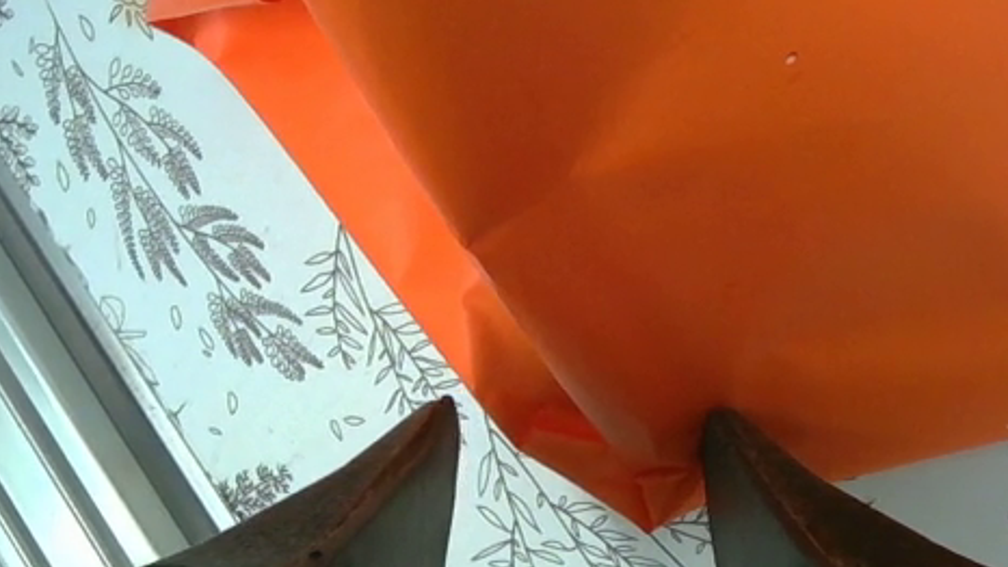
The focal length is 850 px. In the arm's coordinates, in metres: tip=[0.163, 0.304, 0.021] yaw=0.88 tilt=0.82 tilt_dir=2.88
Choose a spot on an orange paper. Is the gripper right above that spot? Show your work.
Orange paper: at (851, 124)
Where the gripper would land: (578, 426)
Offset right in the picture ≈ 0.047 m
Offset up in the picture ≈ 0.049 m
Picture right, in the arm's axes = (cos(yaw), sin(yaw)) = (cos(0.88), sin(0.88)) = (0.637, 0.771)
Picture up, in the arm's axes = (-sin(yaw), cos(yaw)) = (-0.771, 0.637)
Move = offset right * picture right + offset up * picture up = 0.047 * (0.637, 0.771) + 0.049 * (-0.771, 0.637) = (-0.008, 0.067) m
Goal = tip + move = (0.163, 0.304) + (-0.008, 0.067) = (0.155, 0.371) m
Length of the move = sqrt((-0.008)^2 + 0.067^2) = 0.067 m
Lined up (within 0.02 m)? 0.067 >= 0.02, so no
